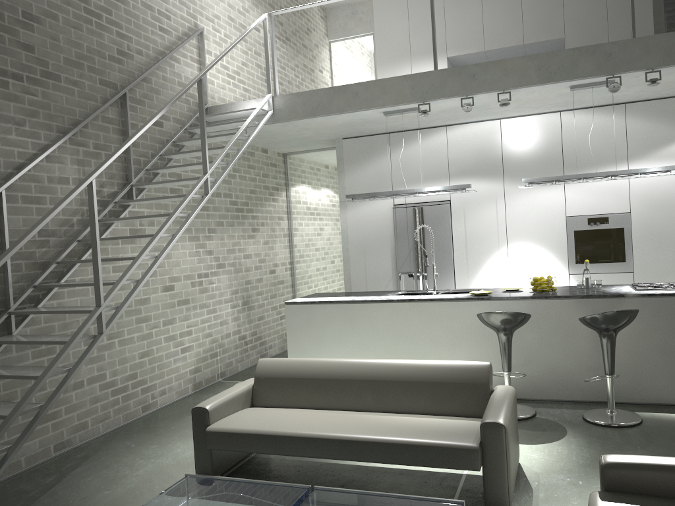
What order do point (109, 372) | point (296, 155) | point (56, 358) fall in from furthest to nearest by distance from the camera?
point (296, 155)
point (109, 372)
point (56, 358)

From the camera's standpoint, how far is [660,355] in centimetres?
506

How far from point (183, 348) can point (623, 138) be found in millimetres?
5562

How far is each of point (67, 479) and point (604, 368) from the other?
13.9ft

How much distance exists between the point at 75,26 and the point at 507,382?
4.92 m

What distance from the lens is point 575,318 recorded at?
17.4 ft

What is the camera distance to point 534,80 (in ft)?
18.7

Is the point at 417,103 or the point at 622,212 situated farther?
the point at 622,212

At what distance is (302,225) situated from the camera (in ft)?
29.5

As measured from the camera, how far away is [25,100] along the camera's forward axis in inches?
183

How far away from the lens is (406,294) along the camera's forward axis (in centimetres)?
663

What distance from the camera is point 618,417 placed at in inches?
184

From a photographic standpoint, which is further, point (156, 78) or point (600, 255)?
point (600, 255)

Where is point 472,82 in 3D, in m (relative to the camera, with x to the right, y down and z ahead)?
(1.36, -1.72, 5.91)

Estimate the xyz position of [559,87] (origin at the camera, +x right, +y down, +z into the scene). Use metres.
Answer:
(2.23, -1.66, 5.85)

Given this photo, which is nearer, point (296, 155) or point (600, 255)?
point (600, 255)

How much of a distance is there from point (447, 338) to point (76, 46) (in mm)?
4343

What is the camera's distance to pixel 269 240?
844 centimetres

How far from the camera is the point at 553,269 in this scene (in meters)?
7.12

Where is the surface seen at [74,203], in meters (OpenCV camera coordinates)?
(-2.28, -0.42, 5.06)

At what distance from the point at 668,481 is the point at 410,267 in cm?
524

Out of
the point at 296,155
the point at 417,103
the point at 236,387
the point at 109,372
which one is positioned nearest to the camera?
the point at 236,387

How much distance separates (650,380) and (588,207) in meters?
2.50
